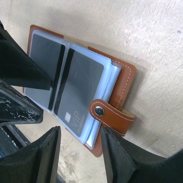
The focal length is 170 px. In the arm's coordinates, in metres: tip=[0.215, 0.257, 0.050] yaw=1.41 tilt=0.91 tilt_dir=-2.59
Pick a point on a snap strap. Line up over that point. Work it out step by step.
Snap strap: at (111, 116)
Where the gripper would land: (95, 117)
Gap right in the picture ≈ 0.021 m
Gap up in the picture ≈ 0.006 m
Picture right, in the arm's axes = (cos(yaw), sin(yaw)) = (cos(1.41), sin(1.41)) = (0.160, 0.987)
Picture up, in the arm's axes = (-sin(yaw), cos(yaw)) = (-0.987, 0.160)
Move = gap right × picture right + gap up × picture up = 0.021 × (0.160, 0.987) + 0.006 × (-0.987, 0.160) = (-0.003, 0.022) m
Target = tip + move = (0.215, 0.257) + (-0.003, 0.022) = (0.212, 0.279) m
Length of the move = √((-0.003)² + 0.022²) = 0.022 m
Lined up before moving (within 0.02 m)? 0.022 ≥ 0.02, so no
